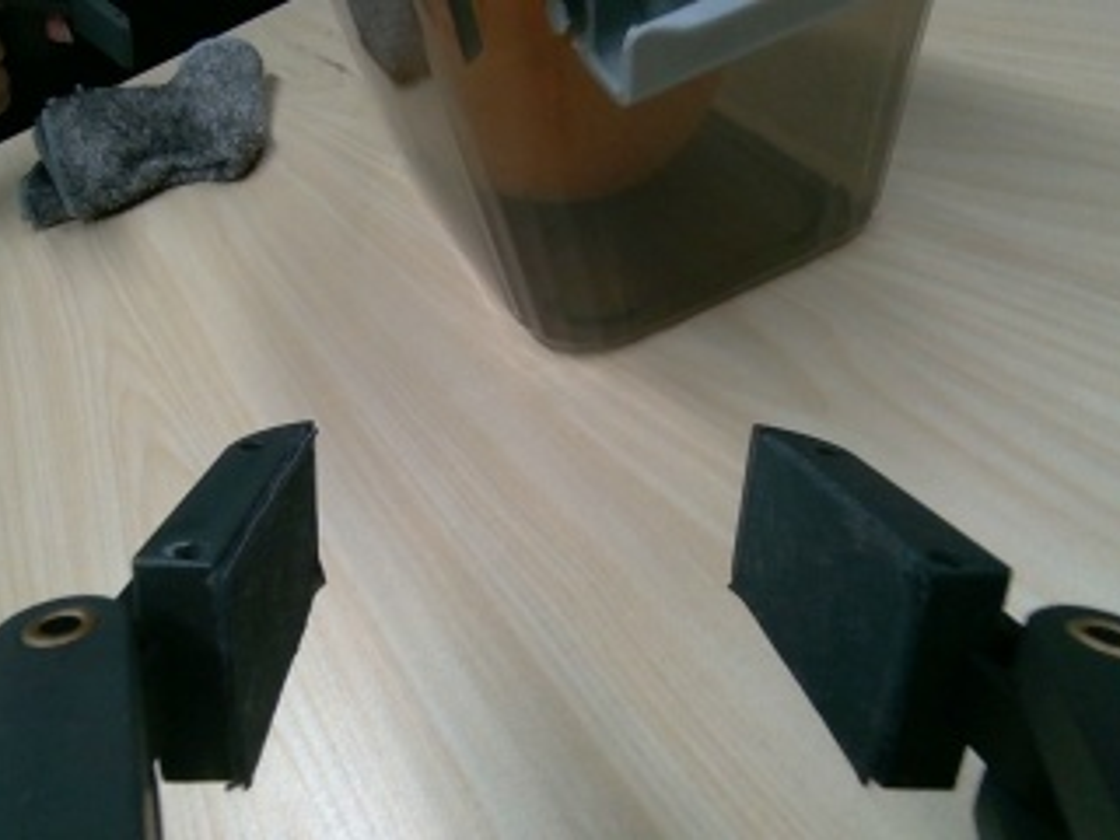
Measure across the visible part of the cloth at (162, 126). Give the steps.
Actual span: about 13.7 cm
Endpoints: (39, 161), (272, 96)
Apparent span = sqrt((272 - 39)^2 + (161 - 96)^2) = 242 px
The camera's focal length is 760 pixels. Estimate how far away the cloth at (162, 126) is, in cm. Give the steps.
Depth = focal length * actual span / apparent span = 760 * 13.7 / 242 = 43.0 cm
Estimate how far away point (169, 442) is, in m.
0.28
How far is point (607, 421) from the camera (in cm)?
22.5
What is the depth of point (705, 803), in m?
0.15
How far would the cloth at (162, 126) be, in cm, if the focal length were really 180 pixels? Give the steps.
Depth = focal length * actual span / apparent span = 180 * 13.7 / 242 = 10.2 cm
